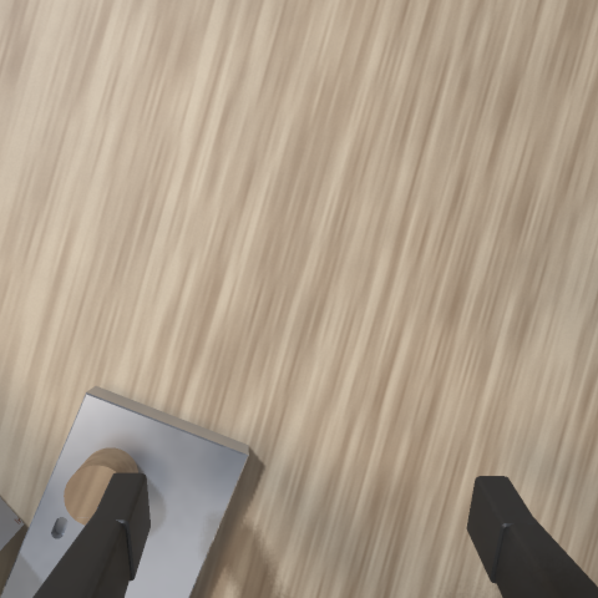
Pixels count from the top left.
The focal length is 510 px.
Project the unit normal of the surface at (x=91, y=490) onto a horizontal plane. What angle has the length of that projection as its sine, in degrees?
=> 0
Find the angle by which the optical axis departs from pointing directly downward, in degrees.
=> 7
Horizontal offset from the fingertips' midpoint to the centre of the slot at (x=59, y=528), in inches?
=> 3.3
